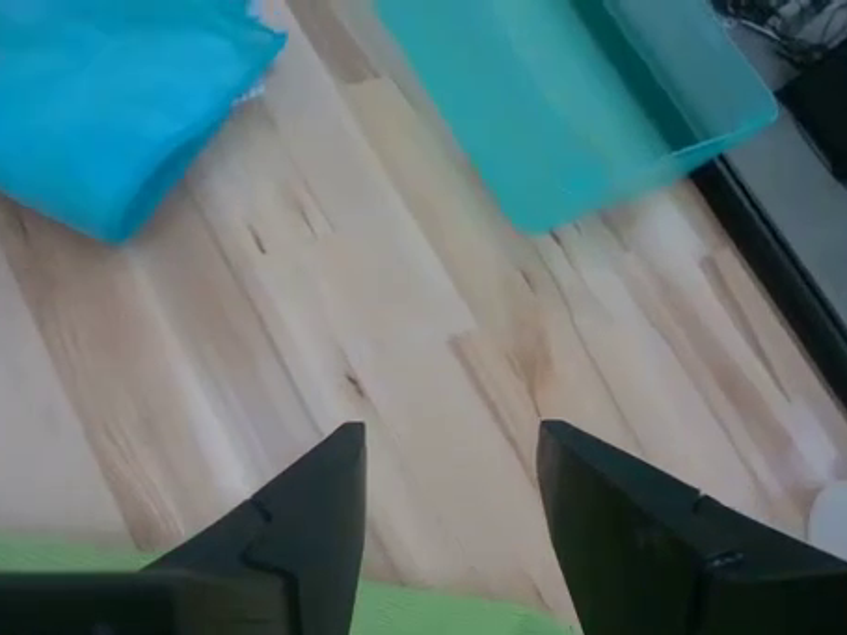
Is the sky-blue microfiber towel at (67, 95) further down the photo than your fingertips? No
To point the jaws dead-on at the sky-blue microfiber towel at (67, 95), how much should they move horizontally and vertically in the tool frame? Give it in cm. Left: 14.5 cm; up: 6.3 cm
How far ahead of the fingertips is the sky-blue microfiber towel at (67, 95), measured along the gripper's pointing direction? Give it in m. Approximately 0.169 m
